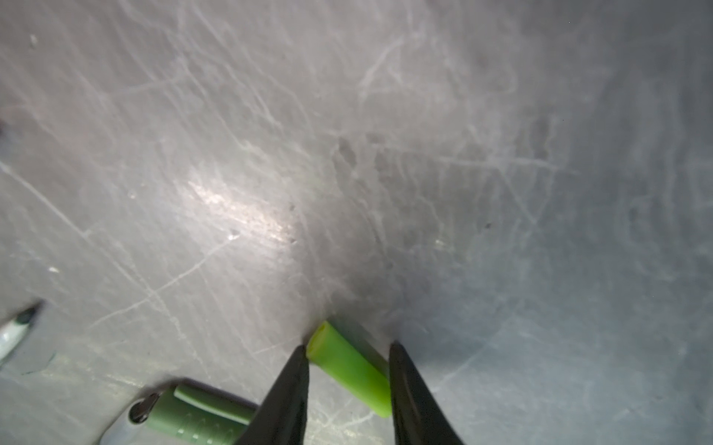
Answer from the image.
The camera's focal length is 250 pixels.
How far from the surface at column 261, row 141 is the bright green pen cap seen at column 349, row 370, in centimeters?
7.6 centimeters

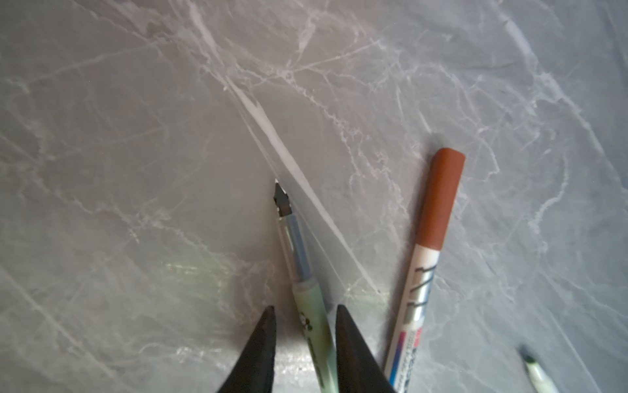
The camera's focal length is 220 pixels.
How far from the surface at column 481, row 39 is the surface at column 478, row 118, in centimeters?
3.6 centimeters

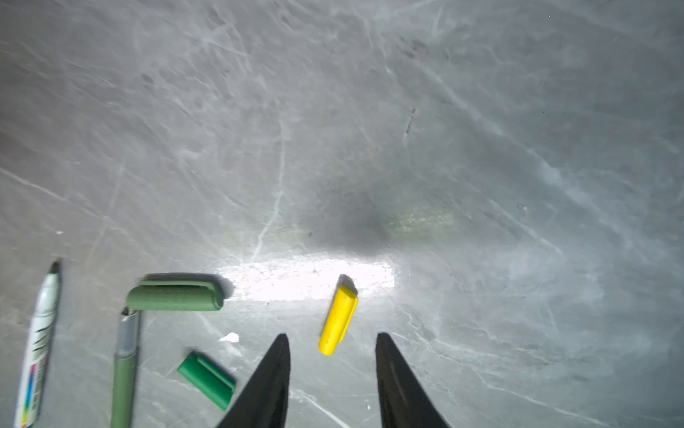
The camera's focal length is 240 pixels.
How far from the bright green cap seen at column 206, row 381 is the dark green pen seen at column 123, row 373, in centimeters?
5.7 centimeters

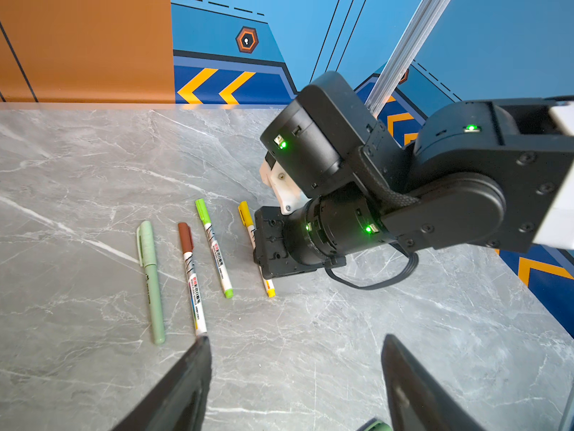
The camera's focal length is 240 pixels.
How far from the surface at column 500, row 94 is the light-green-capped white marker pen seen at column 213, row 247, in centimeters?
66.7 centimeters

